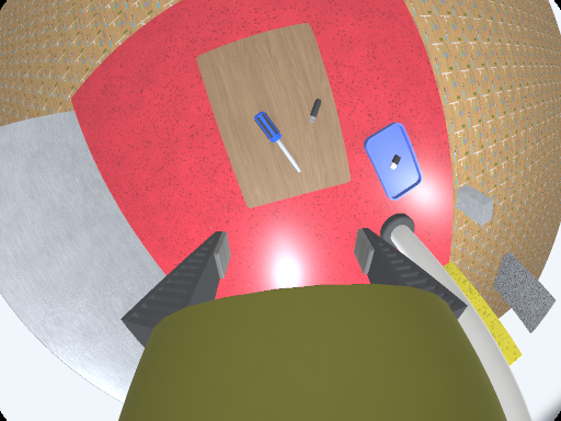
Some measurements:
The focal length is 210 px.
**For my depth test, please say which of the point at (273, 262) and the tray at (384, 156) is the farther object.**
The point at (273, 262), by depth.

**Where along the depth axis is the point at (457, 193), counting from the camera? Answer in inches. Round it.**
It's 48in away.

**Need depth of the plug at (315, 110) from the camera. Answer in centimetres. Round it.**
35cm, roughly.

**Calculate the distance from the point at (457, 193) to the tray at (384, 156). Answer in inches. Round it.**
Approximately 55in.

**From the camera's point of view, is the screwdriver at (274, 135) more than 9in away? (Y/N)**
Y

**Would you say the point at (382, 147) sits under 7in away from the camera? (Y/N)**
N

